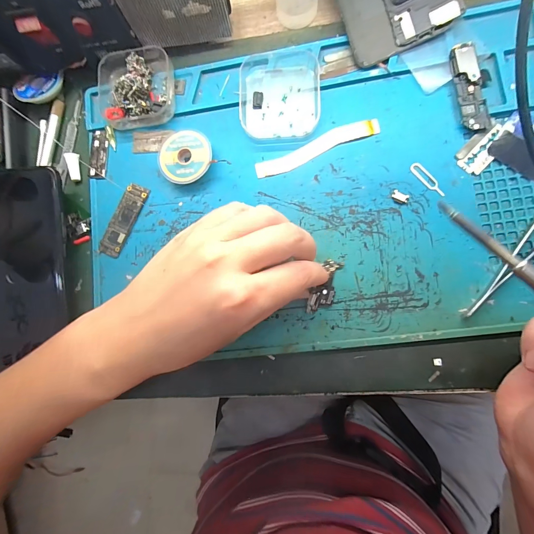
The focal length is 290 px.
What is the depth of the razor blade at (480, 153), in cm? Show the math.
Endpoints: (510, 123), (465, 172)
Actual size ≈ 4.9 cm
Size in pixels = √((510 − 465)² + (172 − 123)²) = 67 px
Depth = focal length × actual size / size in pixels = 290 × 4.9 / 67 = 21.2 cm
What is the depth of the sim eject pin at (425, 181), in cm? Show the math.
Endpoints: (411, 164), (444, 196)
Actual size ≈ 3.5 cm
Size in pixels = √((444 − 411)² + (196 − 164)²) = 46 px
Depth = focal length × actual size / size in pixels = 290 × 3.5 / 46 = 22.1 cm
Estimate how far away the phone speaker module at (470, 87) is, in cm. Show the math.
Endpoints: (460, 44), (478, 132)
Actual size ≈ 6.8 cm
Size in pixels = √((478 − 460)² + (132 − 44)²) = 90 px
Depth = focal length × actual size / size in pixels = 290 × 6.8 / 90 = 21.9 cm
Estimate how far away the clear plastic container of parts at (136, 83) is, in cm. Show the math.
Endpoints: (136, 48), (136, 128)
Actual size ≈ 6.8 cm
Size in pixels = 128 − 48 = 80 px
Depth = focal length × actual size / size in pixels = 290 × 6.8 / 80 = 24.6 cm
